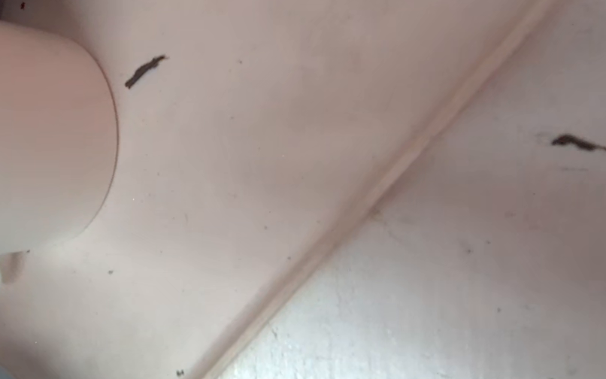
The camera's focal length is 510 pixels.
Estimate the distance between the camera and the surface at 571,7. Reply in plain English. It's 14 centimetres away.
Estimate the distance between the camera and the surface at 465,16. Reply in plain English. It's 14 centimetres away.
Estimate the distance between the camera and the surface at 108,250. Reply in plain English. It's 18 centimetres away.
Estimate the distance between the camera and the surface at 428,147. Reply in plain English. It's 15 centimetres away.
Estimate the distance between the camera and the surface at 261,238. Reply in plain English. It's 16 centimetres away.
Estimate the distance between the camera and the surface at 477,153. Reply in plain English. It's 14 centimetres away.
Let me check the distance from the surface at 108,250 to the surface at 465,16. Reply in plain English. ~14 centimetres
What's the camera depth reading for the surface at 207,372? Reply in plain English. Estimated at 17 centimetres.
